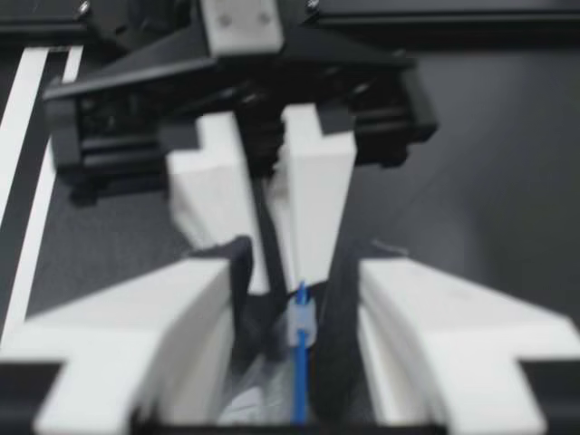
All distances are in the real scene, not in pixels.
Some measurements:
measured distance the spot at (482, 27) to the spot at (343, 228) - 26.5 cm
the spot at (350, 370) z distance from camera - 32.8 cm
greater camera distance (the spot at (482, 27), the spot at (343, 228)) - The spot at (482, 27)
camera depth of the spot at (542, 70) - 48.1 cm
